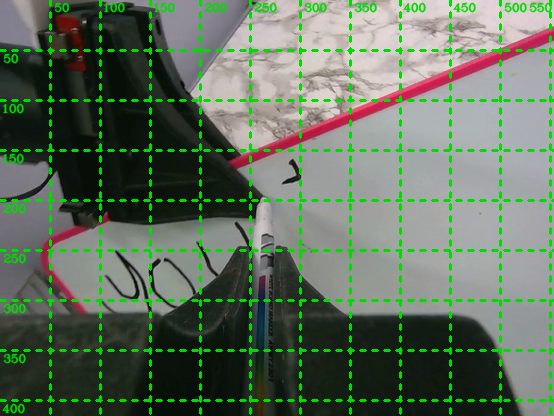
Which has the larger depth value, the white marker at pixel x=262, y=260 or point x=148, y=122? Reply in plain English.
Point x=148, y=122, it's more distant.
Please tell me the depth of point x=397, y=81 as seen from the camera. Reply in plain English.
I'd estimate 48.4 cm.
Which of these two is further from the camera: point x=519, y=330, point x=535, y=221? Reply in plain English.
point x=519, y=330
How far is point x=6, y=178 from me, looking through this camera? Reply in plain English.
Looks like 51.2 cm.
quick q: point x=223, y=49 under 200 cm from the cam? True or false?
true
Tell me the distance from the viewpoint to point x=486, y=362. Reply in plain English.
It's about 3.4 cm away.
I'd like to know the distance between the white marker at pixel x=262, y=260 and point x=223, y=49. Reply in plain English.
Just about 63.7 cm.
